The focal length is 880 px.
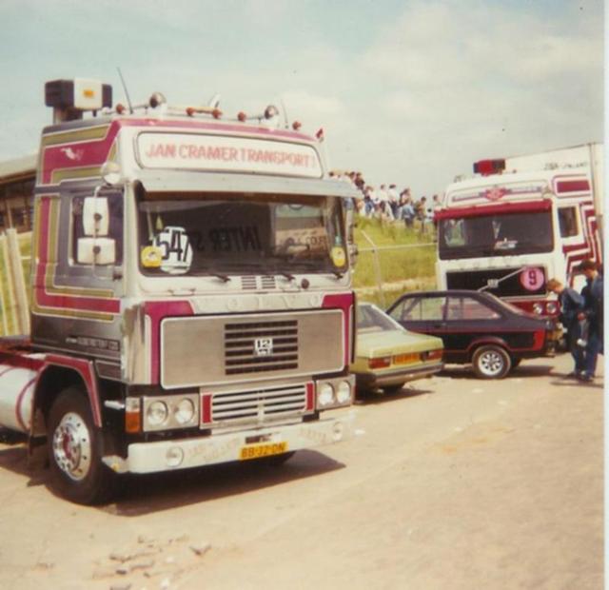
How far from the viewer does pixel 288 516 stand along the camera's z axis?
22.5 feet

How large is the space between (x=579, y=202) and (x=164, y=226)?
1222cm

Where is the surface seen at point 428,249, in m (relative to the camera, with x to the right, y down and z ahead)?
(3.63, -1.32, 25.88)

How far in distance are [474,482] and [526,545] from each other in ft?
5.55

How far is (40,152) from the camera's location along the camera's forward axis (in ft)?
26.7

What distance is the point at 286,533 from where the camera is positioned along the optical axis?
20.7 ft

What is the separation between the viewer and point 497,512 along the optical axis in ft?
21.2

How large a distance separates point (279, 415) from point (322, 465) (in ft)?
4.48

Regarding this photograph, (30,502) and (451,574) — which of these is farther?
(30,502)

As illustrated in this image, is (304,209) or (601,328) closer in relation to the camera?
(304,209)

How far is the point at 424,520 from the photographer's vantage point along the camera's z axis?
6387 millimetres

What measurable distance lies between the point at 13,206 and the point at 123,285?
2307 cm

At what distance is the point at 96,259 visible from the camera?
22.4 feet

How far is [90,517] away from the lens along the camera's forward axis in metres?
7.08

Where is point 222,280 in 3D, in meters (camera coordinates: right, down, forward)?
(-0.66, -0.12, 7.11)

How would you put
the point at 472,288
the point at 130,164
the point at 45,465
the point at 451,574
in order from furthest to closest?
the point at 472,288, the point at 45,465, the point at 130,164, the point at 451,574

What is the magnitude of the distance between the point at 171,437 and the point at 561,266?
10.3 m

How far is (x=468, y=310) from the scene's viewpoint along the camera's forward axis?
561 inches

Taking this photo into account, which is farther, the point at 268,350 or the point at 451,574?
the point at 268,350

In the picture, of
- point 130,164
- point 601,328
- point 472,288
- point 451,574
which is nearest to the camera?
point 451,574

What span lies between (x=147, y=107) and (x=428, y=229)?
25.0m

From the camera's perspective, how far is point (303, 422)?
778 cm

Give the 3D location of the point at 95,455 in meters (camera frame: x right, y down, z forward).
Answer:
(-1.68, 1.29, 7.13)
